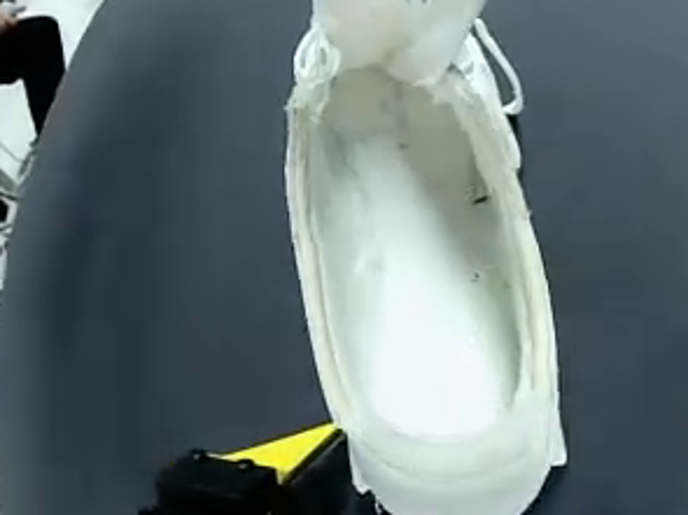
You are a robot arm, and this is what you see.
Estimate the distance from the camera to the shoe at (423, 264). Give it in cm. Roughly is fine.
Approx. 20 centimetres
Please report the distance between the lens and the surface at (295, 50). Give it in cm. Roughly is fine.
Approx. 33 centimetres
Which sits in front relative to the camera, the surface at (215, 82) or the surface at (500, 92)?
The surface at (500, 92)
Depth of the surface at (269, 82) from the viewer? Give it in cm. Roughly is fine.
Approx. 32 centimetres
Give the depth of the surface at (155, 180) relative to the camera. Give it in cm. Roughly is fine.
Approx. 31 centimetres
